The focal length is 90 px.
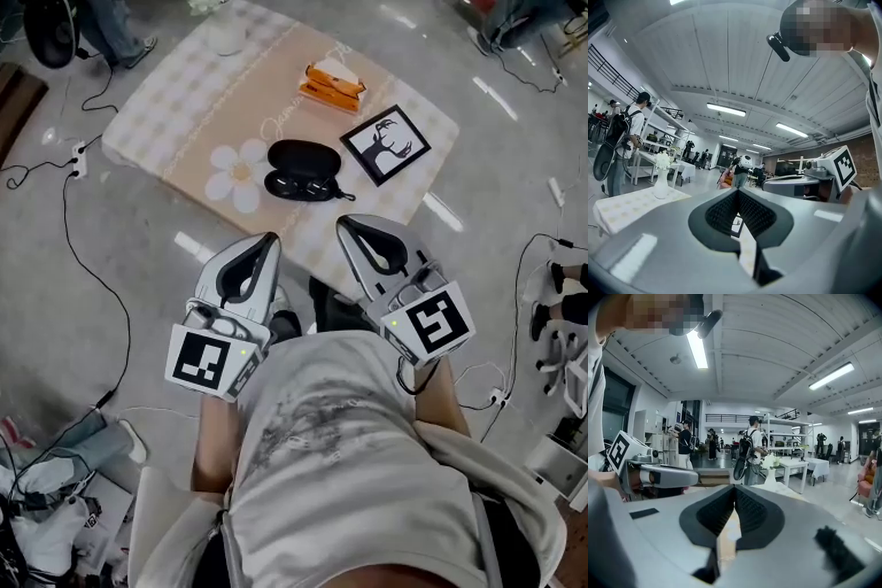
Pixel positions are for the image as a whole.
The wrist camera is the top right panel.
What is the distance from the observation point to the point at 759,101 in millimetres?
2179

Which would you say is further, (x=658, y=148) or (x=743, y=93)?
(x=658, y=148)

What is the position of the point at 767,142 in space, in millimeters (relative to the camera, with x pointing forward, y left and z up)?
(4928, -1917, 254)

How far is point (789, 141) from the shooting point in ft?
13.052

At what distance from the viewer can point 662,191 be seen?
1.489 ft

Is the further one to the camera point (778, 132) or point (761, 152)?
point (761, 152)

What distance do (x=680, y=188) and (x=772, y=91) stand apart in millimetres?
3560

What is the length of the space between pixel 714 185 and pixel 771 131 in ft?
11.364

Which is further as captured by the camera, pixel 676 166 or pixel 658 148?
pixel 658 148

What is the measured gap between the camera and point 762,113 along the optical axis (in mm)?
2710

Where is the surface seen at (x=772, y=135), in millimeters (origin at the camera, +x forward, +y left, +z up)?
(4155, -1872, 568)

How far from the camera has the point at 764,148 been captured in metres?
5.057

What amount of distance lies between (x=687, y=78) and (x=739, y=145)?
12.946ft

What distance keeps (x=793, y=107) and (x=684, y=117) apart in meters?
4.198

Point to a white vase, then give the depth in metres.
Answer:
[661, 179], 0.467 metres

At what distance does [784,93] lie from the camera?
1675 mm

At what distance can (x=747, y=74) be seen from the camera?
149.0cm

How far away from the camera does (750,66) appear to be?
4.276 ft
